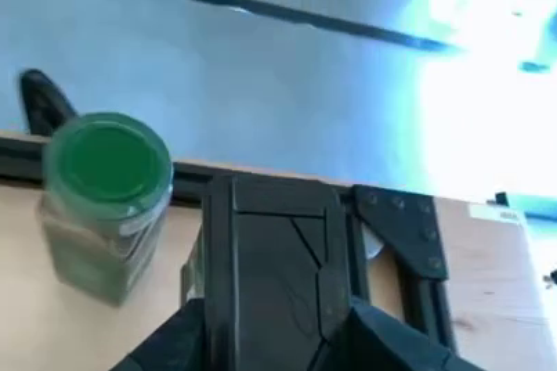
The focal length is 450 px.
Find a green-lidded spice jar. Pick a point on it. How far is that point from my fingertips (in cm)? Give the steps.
Where the fingertips would meet: pixel (272, 321), depth ~ 10.9 cm
Green-lidded spice jar: pixel (108, 161), depth ~ 16.3 cm
Ahead = object depth - fingertip depth = 16.3 - 10.9 = 5.4 cm
Right of the fingertips ~ -5.4 cm
Down from the fingertips ~ -4.9 cm
Total distance = sqrt(ahead**2 + right**2 + down**2) = sqrt(5.4**2 + (-5.4)**2 + (-4.9)**2) = 9.1 cm
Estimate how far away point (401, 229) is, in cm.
29.3
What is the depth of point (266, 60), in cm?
151.9
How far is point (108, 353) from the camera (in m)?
0.24
